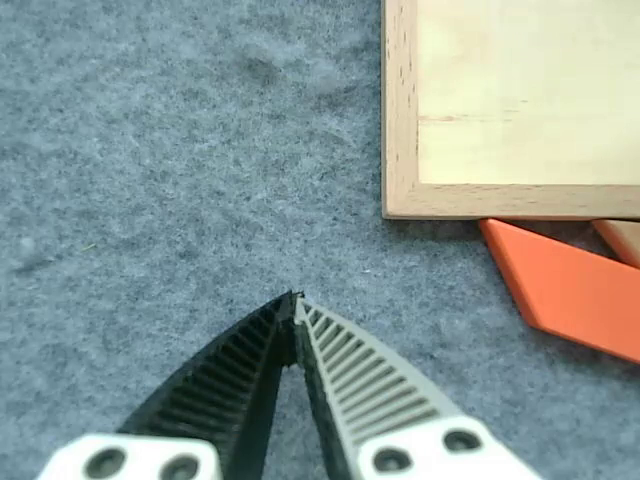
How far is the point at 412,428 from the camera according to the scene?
77 millimetres

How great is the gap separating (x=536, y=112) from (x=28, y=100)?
0.155 metres

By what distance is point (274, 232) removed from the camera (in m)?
0.136

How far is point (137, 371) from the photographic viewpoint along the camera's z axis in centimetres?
13.3

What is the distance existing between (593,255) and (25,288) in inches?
6.46

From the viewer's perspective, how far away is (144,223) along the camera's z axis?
0.446 feet

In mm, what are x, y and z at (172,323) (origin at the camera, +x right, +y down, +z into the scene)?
(-44, 25, 134)

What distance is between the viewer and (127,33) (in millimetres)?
140

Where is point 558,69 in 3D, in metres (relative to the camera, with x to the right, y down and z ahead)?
(0.073, -0.052, 0.139)

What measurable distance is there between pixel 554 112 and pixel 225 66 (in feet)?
0.332

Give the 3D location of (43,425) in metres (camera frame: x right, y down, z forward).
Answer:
(-0.081, 0.054, 0.132)

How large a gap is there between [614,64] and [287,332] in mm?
128

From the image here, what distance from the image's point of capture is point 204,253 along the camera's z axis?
13.6 centimetres

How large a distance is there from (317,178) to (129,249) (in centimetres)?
6.0

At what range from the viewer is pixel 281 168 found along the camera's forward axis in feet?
0.451

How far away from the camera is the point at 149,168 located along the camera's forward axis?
0.137 meters

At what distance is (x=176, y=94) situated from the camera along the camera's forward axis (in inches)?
5.46

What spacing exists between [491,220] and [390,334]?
0.144 ft
